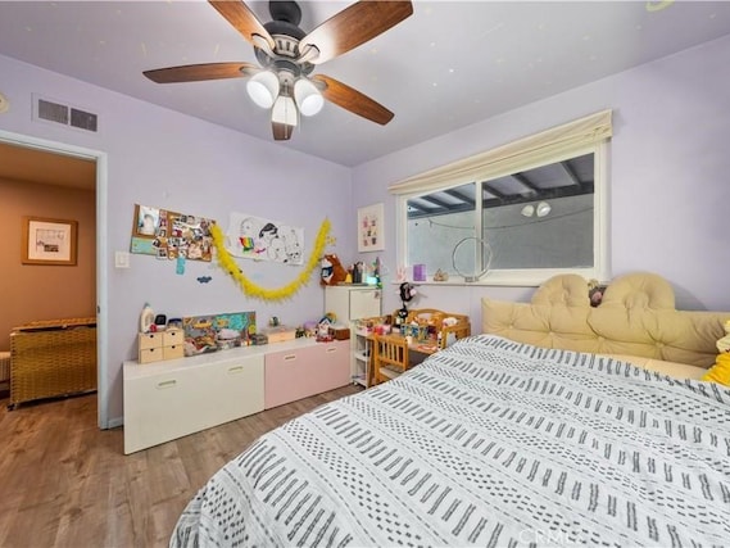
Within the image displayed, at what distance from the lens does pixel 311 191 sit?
3.12m

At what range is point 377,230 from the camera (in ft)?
10.3

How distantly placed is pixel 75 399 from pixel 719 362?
438 centimetres

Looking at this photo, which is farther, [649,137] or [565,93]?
[565,93]

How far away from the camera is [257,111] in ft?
7.40

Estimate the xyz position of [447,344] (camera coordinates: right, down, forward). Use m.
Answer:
(0.64, 0.55, 2.25)

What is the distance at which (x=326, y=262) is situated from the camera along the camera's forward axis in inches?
125

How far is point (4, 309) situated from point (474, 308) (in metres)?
4.64

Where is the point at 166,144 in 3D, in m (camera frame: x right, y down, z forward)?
(-1.57, -1.02, 2.29)

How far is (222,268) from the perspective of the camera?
2581 mm

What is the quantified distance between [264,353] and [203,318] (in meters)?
0.63

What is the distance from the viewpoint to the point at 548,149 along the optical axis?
6.34 ft

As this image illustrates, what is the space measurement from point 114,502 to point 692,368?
282 cm

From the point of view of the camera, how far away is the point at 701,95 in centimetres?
149

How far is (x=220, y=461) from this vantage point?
69.4 inches

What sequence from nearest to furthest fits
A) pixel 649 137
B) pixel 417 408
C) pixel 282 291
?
pixel 417 408, pixel 649 137, pixel 282 291

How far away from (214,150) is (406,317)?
88.9 inches

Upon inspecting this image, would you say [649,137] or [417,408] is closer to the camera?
[417,408]

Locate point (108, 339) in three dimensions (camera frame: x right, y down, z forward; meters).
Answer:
(-1.86, 0.47, 2.10)

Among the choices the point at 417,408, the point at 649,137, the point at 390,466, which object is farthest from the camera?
the point at 649,137

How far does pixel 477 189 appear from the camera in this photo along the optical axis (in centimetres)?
244

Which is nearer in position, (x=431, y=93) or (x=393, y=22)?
(x=393, y=22)

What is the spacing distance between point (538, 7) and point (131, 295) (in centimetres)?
304
